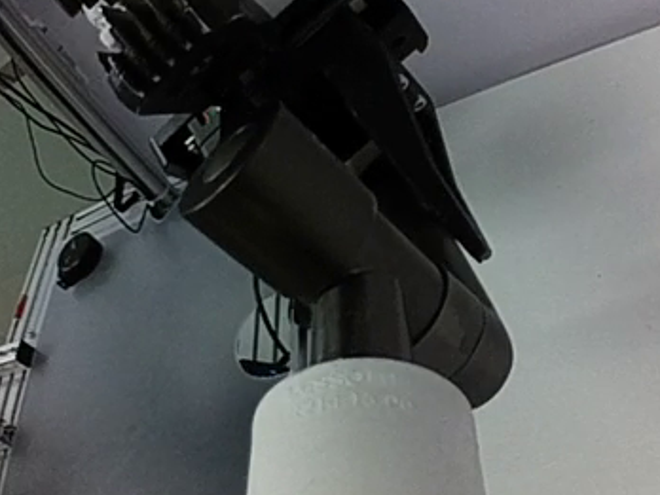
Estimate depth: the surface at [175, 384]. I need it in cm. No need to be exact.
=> 66
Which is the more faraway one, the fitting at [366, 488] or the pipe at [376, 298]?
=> pipe
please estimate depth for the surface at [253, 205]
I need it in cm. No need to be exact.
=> 12
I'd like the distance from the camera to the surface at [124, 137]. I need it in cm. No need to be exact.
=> 80
